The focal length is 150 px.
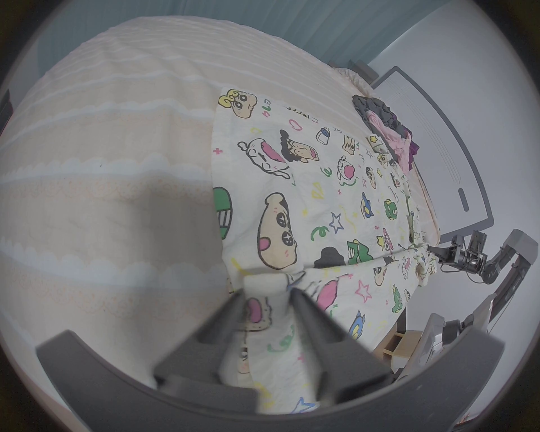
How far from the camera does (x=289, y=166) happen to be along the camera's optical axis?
150mm

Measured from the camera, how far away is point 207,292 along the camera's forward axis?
81mm

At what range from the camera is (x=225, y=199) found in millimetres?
105

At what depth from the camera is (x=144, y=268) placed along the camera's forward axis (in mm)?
70

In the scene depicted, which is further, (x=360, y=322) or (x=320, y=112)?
(x=320, y=112)

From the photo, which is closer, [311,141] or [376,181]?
[311,141]

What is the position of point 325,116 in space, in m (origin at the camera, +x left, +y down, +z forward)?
(-0.116, -0.206, 0.253)

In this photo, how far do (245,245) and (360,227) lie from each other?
156 mm

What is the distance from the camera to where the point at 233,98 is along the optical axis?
5.52 inches

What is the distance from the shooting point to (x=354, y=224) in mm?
168

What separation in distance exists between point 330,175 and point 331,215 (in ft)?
0.193

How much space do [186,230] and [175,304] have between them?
4.8 cm

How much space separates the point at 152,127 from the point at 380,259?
0.921 feet

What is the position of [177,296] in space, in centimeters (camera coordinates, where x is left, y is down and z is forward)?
(5.6, 4.9, 7.3)

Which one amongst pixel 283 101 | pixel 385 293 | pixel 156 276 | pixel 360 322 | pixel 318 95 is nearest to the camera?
pixel 156 276

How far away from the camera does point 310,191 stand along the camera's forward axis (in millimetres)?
151

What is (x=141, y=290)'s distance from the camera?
65mm

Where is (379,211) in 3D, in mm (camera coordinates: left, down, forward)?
(-197, -7, 224)

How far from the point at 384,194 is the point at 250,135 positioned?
0.963 ft

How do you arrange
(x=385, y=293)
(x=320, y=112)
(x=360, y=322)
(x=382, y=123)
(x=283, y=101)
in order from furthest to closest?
(x=382, y=123)
(x=320, y=112)
(x=283, y=101)
(x=385, y=293)
(x=360, y=322)

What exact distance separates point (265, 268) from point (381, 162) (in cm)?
40.3

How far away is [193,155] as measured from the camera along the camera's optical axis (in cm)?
10.7

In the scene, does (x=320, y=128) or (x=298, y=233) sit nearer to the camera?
(x=298, y=233)
